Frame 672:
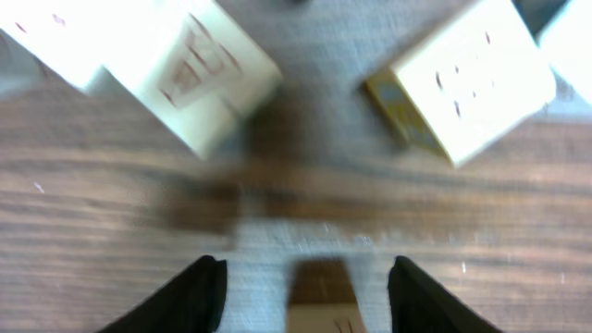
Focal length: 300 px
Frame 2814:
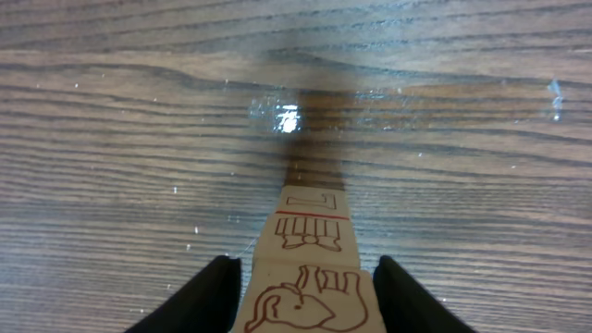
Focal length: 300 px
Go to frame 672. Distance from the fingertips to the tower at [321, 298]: 0.03 m.
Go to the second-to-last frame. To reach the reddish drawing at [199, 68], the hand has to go left.
